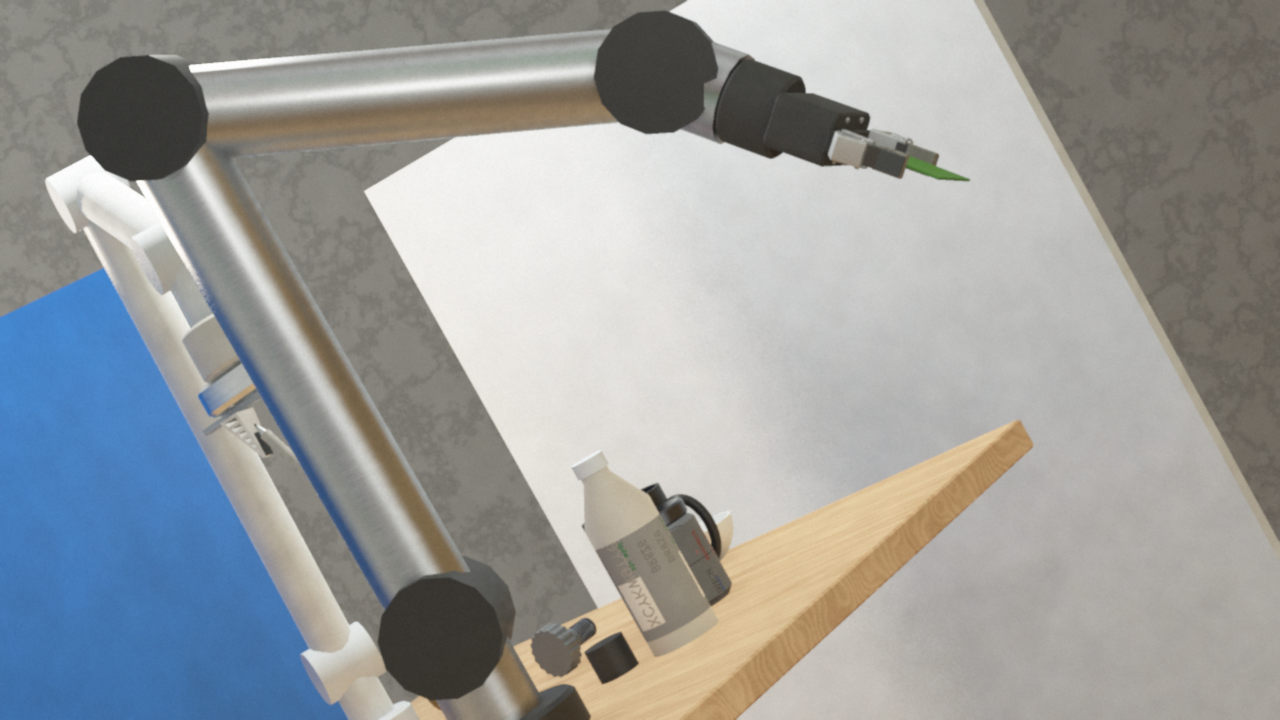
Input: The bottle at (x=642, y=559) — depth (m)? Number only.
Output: 2.67
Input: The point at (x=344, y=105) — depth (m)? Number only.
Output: 2.50
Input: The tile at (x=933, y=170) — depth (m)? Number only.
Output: 2.48
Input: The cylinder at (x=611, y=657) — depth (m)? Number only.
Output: 2.70
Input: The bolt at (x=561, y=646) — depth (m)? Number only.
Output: 2.86
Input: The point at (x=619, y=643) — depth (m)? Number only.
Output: 2.70
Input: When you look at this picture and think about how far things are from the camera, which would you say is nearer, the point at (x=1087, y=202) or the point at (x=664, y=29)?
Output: point at (x=664, y=29)
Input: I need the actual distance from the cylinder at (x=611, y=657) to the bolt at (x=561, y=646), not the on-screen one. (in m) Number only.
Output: 0.17
